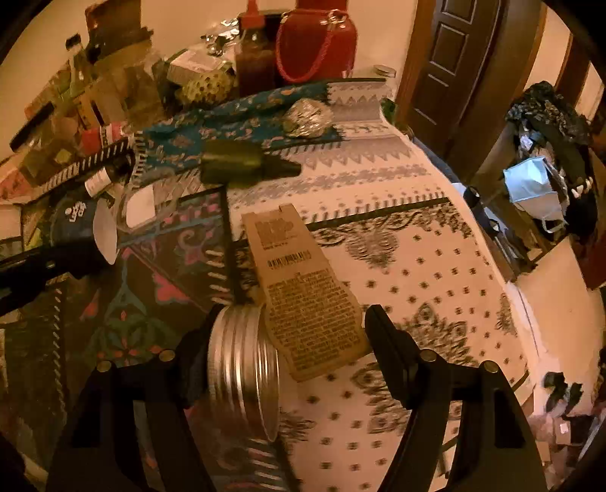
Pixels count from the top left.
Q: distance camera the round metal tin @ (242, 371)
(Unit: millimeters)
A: Close to 81 millimeters.
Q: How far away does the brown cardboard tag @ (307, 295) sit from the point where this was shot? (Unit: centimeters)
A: 12.3 centimeters.
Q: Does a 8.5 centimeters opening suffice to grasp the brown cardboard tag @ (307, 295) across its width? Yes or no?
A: yes
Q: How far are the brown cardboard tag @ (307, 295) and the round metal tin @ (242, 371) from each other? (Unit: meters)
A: Roughly 0.055 meters.
